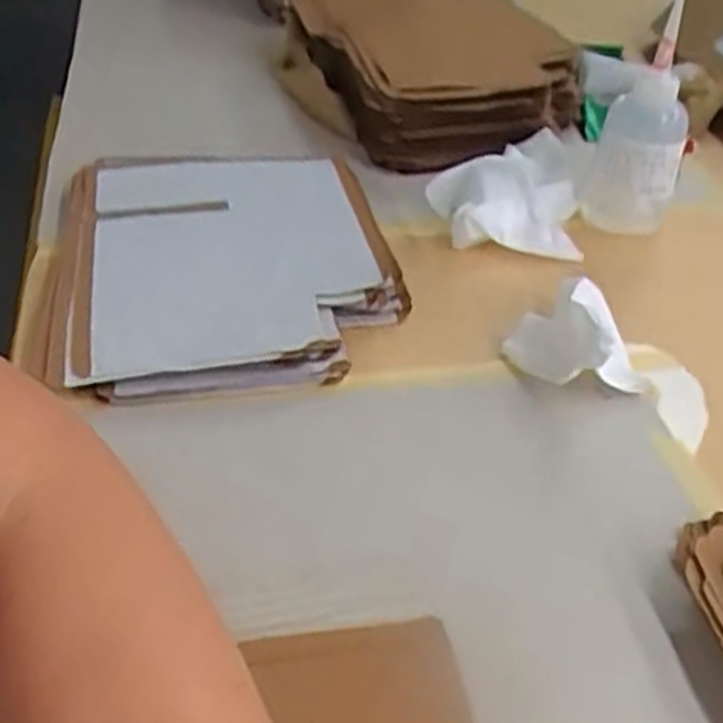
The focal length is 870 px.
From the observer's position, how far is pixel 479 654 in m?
0.395

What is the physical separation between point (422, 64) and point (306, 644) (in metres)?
0.601

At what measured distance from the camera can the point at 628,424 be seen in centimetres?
49.7

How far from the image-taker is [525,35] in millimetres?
704

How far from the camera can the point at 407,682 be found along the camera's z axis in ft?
1.194

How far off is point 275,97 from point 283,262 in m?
0.322

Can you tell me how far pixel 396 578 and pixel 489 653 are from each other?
0.177 ft

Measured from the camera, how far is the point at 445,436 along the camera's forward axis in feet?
1.592

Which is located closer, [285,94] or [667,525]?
[667,525]

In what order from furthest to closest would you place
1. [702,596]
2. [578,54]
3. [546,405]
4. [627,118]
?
[578,54]
[627,118]
[546,405]
[702,596]

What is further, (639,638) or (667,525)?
(667,525)

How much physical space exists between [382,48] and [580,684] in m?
0.672

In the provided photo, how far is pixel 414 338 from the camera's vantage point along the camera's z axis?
21.87 inches

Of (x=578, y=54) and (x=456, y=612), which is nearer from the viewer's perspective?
(x=456, y=612)

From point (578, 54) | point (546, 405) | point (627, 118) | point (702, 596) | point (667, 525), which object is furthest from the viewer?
point (578, 54)

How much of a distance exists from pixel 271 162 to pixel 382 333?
0.177m

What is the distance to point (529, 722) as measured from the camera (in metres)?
0.376

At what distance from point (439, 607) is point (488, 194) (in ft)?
1.076

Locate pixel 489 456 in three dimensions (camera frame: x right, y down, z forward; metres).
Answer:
(0.071, 0.053, 0.485)

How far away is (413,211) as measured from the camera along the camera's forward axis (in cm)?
66.5

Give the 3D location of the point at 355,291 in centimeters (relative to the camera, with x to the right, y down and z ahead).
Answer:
(-0.4, -4.4, 54.0)

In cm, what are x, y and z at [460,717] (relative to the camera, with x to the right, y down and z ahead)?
(4.0, 14.4, 35.2)

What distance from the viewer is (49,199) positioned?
647 millimetres
